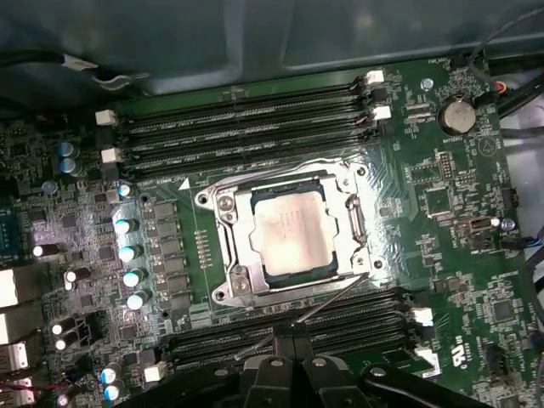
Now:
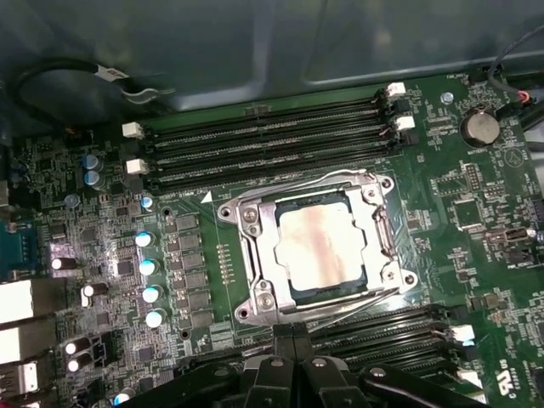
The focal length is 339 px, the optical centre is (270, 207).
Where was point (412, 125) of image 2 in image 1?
[388, 115]
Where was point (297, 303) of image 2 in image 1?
[270, 287]
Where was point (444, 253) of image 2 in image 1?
[413, 239]
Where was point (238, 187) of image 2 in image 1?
[215, 174]
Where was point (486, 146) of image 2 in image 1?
[461, 135]
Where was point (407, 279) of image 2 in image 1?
[376, 263]
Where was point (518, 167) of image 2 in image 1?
[490, 156]
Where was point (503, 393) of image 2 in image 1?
[456, 364]
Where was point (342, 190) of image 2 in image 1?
[317, 179]
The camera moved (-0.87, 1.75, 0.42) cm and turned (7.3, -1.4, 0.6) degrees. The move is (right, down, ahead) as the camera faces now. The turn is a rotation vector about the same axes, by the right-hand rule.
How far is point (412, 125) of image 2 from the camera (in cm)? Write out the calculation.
Match in image 1: (388, 115)
Lens distortion: small
With the camera's turn undone = (388, 115) rotated by (-7.3, 1.4, -0.6) degrees = (393, 158)
Shift in y = 158 - 125 = 33 px
Pixels from centre = 158 - 207 = -49 px
Depth = (focal length × move down - pixels from centre × move ahead) / shift = (339 × 1.75 - (-49) × 0.42) / 33 = (593.25 - (-20.58)) / 33 = 613.83 / 33 = 18.6 cm
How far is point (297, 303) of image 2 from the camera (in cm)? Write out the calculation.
Match in image 1: (270, 287)
Lens distortion: small
With the camera's turn undone = (270, 287) rotated by (-7.3, 1.4, -0.6) degrees = (280, 334)
Shift in y = 334 - 303 = 31 px
Pixels from centre = 334 - 207 = 127 px
Depth = (focal length × move down - pixels from centre × move ahead) / shift = (339 × 1.75 - 127 × 0.42) / 31 = (593.25 - 53.34) / 31 = 539.91 / 31 = 17.4 cm
